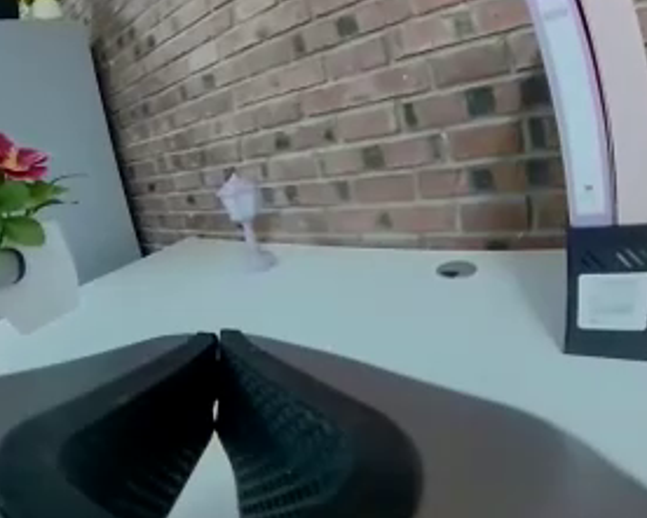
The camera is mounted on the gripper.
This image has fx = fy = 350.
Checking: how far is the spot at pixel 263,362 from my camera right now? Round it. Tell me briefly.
Relative to the camera, the spot at pixel 263,362 sits at a depth of 10 centimetres.
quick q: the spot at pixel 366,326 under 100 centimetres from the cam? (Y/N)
Y
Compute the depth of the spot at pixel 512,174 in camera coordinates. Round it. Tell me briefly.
From where the picture was taken, the spot at pixel 512,174 is about 53 centimetres away.
